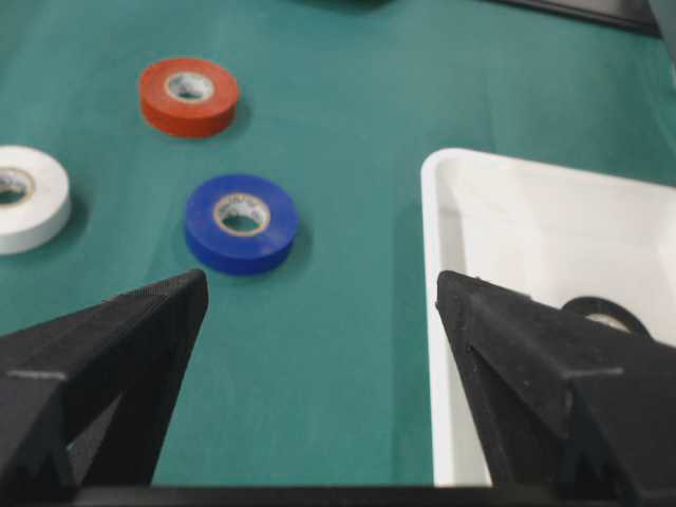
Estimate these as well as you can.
Input: Is it the case that pixel (390, 364) lies farther from the camera than pixel (505, 232)? Write 1 for yes and 0 for no.
Output: 0
Input: Pixel (588, 77) is how far from the camera? A rough figure will do.
Output: 676 mm
Input: camera to pixel (415, 157) distance pls
A rough figure will do.
Output: 542 mm
Input: What's the camera depth reading for pixel (410, 154)? A rough figure will do.
Output: 544 mm
Input: which is nearer, pixel (138, 387) or pixel (112, 91)
Output: pixel (138, 387)
Input: Checking: how far is pixel (138, 387) from pixel (390, 364)? A rough figure will do.
Output: 297 mm
